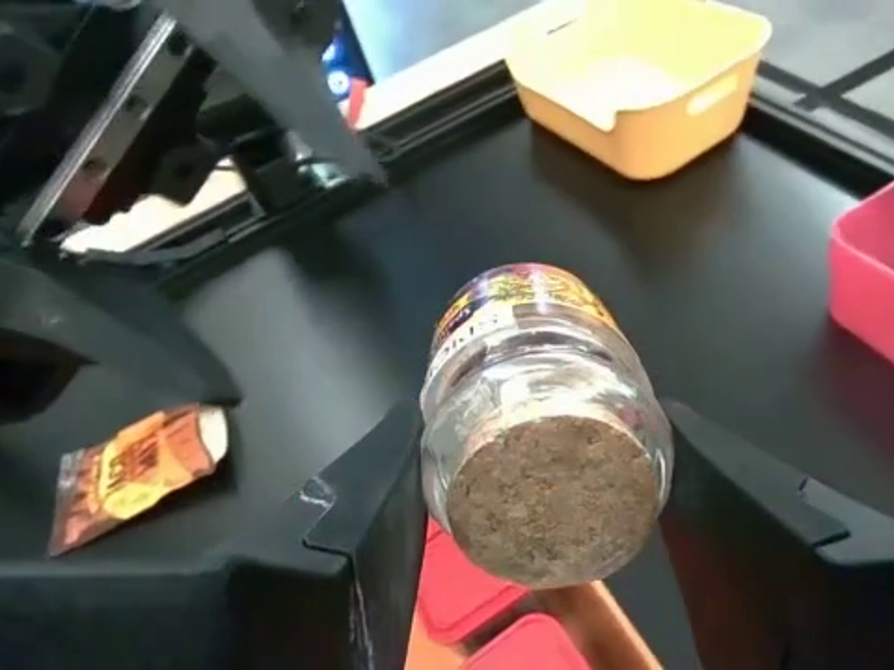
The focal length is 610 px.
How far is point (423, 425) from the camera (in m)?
0.095
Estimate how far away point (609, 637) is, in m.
0.229
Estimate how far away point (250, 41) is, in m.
0.133
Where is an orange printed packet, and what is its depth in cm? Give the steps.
Pixel: (118, 475)
Edge pixels: (56, 508), (226, 424)
Size in the image = sqrt((226 - 56)^2 + (508 - 424)^2) = 190 px
True size: about 12.9 cm
Depth = focal length * true size / size in the image = 610 * 12.9 / 190 = 41.4 cm
